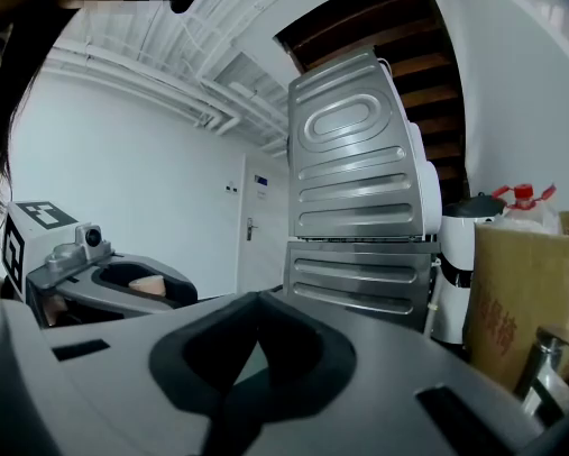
<question>Tell me the distance from the viewpoint to point (227, 240).
a) 1172mm
b) 2044mm</question>
<answer>b) 2044mm</answer>
<question>Which of the cap at (144, 286) and point (363, 266) is at the front, depth-wise?
a) point (363, 266)
b) the cap at (144, 286)</question>
<answer>b) the cap at (144, 286)</answer>
<question>point (187, 229) or point (374, 293) nearer to camera
a) point (187, 229)
b) point (374, 293)</question>
<answer>b) point (374, 293)</answer>
<question>Depth reading at point (153, 173)?
a) 342mm
b) 1329mm
c) 674mm</question>
<answer>b) 1329mm</answer>
<question>What's the range from the camera to point (288, 261)?
a) 403mm
b) 683mm</question>
<answer>b) 683mm</answer>
<question>depth of point (183, 138)
a) 401mm
b) 791mm
c) 203mm
d) 1561mm</question>
<answer>d) 1561mm</answer>
